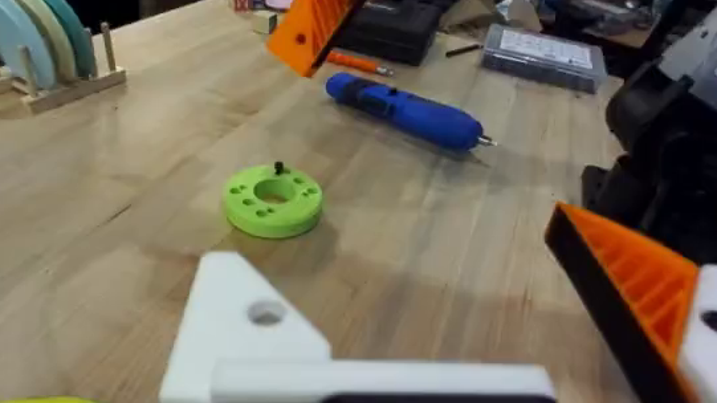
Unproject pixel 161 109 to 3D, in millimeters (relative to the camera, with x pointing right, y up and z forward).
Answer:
(-231, 108, 550)

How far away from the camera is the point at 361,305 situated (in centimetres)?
36.6

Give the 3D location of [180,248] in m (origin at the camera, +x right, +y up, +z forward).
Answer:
(-0.143, -0.038, 0.380)

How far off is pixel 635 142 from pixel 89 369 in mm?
436

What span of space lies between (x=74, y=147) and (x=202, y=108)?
0.498ft

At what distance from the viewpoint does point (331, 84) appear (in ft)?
2.015

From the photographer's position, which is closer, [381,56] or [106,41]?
[106,41]

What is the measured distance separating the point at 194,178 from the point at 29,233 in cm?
14.3

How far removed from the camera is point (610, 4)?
1.402m

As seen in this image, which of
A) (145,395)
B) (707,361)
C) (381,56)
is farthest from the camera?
(381,56)

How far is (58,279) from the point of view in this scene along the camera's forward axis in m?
0.336

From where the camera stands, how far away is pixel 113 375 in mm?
288

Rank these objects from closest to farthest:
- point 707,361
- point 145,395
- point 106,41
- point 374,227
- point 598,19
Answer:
point 707,361 → point 145,395 → point 374,227 → point 106,41 → point 598,19

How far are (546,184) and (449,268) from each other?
7.98 inches

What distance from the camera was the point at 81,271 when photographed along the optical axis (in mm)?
345

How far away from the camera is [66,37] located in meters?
0.492

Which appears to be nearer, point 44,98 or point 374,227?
point 374,227

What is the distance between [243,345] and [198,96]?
53.4 centimetres

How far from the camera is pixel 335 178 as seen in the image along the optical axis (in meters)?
0.494

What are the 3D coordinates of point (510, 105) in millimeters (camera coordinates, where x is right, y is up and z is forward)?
(221, 140, 715)

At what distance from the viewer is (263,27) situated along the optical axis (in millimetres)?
799

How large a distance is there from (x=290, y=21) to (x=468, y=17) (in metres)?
0.866

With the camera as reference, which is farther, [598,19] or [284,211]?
[598,19]
